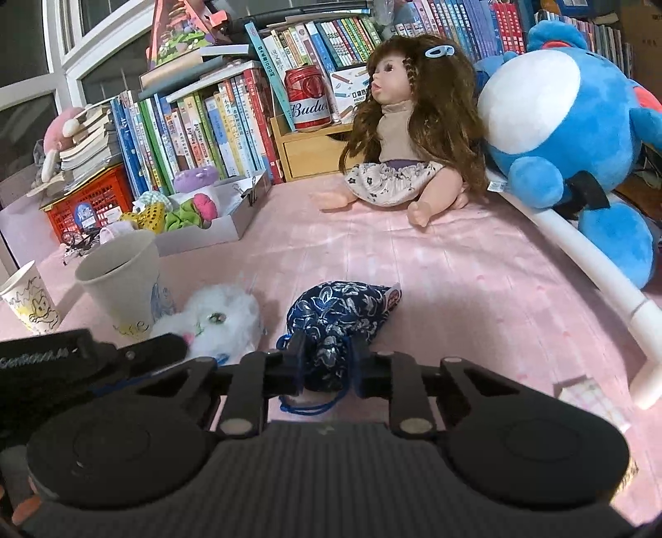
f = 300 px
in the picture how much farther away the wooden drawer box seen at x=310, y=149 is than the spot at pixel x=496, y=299 32.3 cm
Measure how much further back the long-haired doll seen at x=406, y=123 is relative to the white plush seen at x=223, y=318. 14.9 cm
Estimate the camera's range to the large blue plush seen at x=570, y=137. 16.5 cm
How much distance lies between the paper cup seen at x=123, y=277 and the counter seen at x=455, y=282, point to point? 24.1 cm
